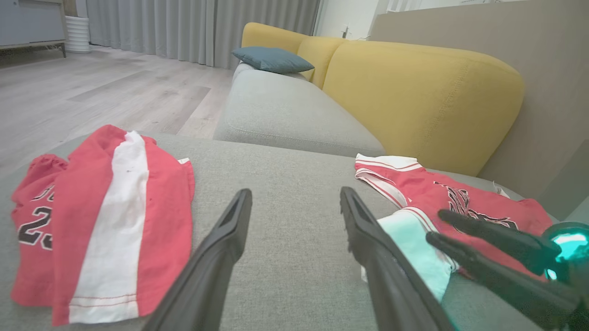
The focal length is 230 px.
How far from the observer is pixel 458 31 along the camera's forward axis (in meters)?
0.937

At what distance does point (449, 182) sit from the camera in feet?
1.451

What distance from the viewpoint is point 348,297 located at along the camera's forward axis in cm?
21.3

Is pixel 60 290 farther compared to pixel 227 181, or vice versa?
pixel 227 181

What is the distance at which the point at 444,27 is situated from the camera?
1.014 meters

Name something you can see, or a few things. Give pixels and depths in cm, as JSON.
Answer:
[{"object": "blue pillow", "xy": [271, 59], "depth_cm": 156.4}, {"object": "jersey", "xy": [441, 202], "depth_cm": 30.0}]

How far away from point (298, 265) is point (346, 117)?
30.69 inches

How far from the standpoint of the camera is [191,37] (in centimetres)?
307.7

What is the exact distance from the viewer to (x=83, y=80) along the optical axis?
1.627 meters

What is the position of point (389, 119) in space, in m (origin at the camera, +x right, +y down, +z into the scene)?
(0.347, -0.205, 0.819)

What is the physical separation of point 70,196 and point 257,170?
22.5 centimetres

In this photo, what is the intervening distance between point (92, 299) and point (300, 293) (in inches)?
6.29

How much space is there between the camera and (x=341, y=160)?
1.576 feet

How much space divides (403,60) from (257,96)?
551 millimetres

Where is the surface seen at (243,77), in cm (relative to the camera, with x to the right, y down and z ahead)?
(-27.5, -52.2, 119.4)

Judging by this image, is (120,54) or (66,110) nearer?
(66,110)

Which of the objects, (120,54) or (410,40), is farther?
(120,54)

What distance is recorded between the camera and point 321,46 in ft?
5.753
